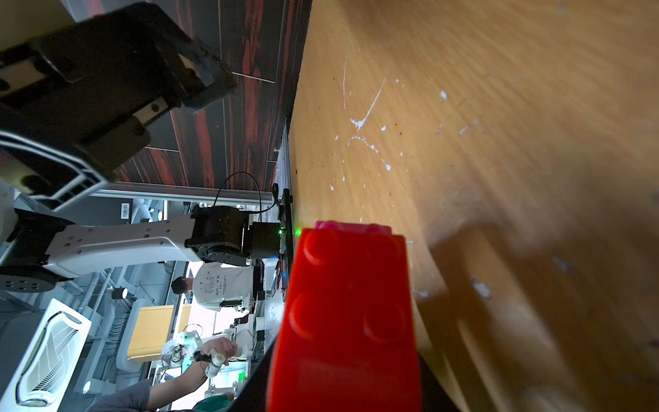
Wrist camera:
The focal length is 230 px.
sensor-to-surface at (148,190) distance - 721 mm
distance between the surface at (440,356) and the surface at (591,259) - 60 mm
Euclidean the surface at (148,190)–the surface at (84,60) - 725 mm
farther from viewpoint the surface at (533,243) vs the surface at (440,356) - The surface at (440,356)
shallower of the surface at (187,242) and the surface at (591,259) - The surface at (591,259)
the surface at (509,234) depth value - 69 mm
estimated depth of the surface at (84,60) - 136 mm
